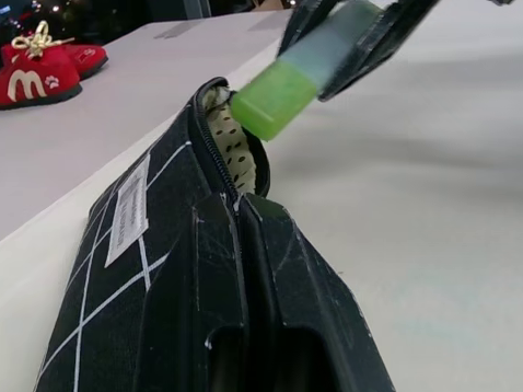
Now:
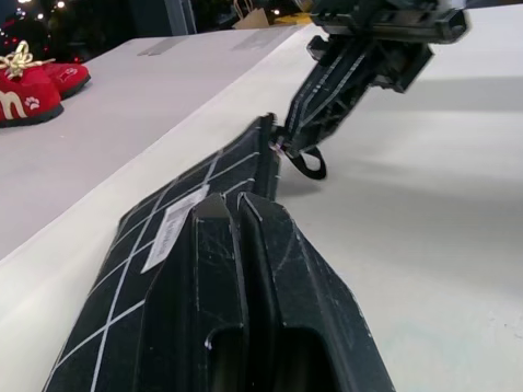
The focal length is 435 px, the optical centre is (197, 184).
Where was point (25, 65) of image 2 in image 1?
[45, 45]
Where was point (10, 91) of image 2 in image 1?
[30, 70]
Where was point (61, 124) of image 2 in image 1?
[80, 103]
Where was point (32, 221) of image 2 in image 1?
[56, 187]
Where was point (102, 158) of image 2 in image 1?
[122, 130]
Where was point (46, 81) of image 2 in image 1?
[65, 61]
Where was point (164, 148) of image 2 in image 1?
hidden
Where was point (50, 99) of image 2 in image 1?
[69, 78]
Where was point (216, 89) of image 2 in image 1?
[234, 65]
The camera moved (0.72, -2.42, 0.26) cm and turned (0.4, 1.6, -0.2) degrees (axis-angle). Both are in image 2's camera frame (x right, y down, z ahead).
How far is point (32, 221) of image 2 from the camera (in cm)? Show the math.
In image 1: (56, 187)
Lens distortion: small
Without the rotation = (56, 187) rotated by (-0.4, -1.6, 0.2) degrees = (42, 190)
Shift in y = 190 - 221 = -31 px
Pixels from centre = 190 - 184 = 6 px
Depth = (focal length * move down - pixels from centre * move ahead) / shift = (435 * (-2.42) - 6 * 0.26) / (-31) = (-1052.7 - 1.56) / (-31) = -1054.26 / (-31) = 34.0 cm
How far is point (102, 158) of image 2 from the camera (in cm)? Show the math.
In image 1: (122, 130)
Lens distortion: small
Without the rotation = (122, 130) rotated by (-0.4, -1.6, 0.2) degrees = (110, 133)
Shift in y = 133 - 158 = -25 px
Pixels from centre = 133 - 184 = -51 px
Depth = (focal length * move down - pixels from centre * move ahead) / shift = (435 * (-2.42) - (-51) * 0.26) / (-25) = (-1052.7 - (-13.26)) / (-25) = -1039.44 / (-25) = 41.6 cm
